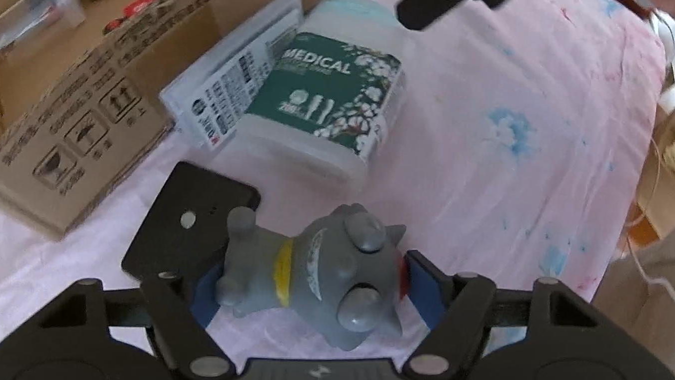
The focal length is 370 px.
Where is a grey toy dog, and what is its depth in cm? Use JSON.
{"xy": [341, 273], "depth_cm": 11.7}
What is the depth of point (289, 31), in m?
0.190
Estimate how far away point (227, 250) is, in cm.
12.8
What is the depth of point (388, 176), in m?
0.186
